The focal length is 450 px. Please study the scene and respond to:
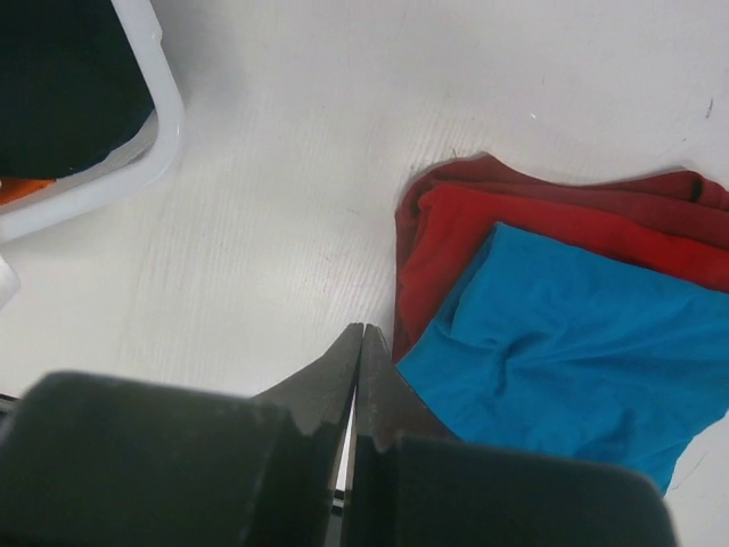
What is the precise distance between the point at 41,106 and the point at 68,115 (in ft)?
0.061

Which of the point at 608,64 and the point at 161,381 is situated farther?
the point at 161,381

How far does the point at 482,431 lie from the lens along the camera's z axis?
31.4cm

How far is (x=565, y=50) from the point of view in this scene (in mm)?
283

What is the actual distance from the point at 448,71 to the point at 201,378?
31.3 cm

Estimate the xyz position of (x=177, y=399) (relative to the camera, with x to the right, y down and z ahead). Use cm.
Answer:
(-1.8, 1.1, 4.2)

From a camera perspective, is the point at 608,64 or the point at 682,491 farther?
the point at 682,491

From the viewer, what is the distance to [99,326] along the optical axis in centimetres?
36.9

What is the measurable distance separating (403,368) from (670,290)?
0.168 metres

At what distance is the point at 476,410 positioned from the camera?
31.1 centimetres

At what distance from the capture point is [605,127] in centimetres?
29.7

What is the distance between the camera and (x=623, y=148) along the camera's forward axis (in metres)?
0.301

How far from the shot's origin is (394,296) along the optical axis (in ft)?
1.149

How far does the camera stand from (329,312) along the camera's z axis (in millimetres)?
358

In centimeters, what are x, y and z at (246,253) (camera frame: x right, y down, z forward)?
(-9.2, -2.0, 34.3)

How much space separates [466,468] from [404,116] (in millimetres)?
293

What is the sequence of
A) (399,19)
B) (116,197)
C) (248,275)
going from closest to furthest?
(116,197), (399,19), (248,275)

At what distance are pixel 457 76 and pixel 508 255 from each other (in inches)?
5.08

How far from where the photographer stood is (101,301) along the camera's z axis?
361 mm

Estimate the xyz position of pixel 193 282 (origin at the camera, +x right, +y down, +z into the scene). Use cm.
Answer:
(-13.7, 0.2, 35.3)

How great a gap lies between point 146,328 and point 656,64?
0.420 meters

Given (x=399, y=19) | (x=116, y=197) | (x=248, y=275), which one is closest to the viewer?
(x=116, y=197)

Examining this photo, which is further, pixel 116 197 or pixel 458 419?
pixel 458 419
